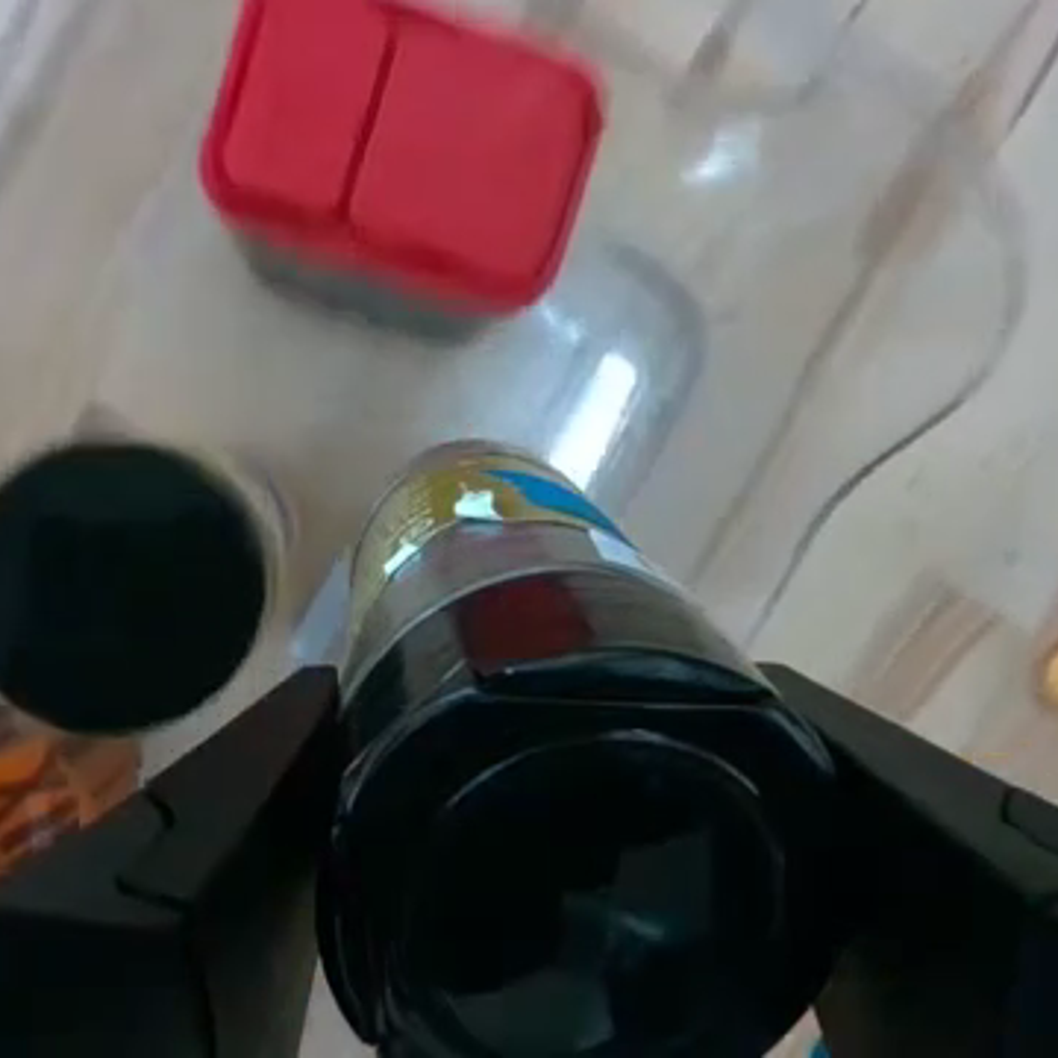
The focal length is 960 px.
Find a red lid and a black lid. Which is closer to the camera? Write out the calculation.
Red lid: pixel (407, 127), depth ~ 16.4 cm
Black lid: pixel (113, 556), depth ~ 13.8 cm
Comparison: 13.8 < 16.4
Closer: black lid
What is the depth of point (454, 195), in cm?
16.6
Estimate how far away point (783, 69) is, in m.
0.255
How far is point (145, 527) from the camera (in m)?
0.138
